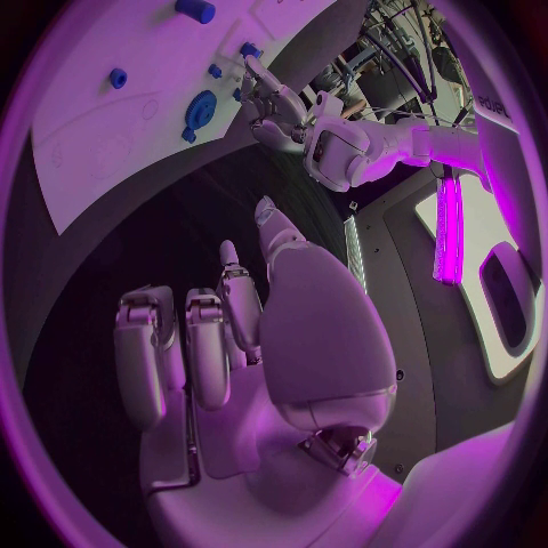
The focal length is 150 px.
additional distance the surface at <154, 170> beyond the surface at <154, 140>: 6.0 cm.
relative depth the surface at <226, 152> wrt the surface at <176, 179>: 15.2 cm.
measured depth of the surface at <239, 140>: 49.1 cm.
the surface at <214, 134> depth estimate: 30.2 cm.
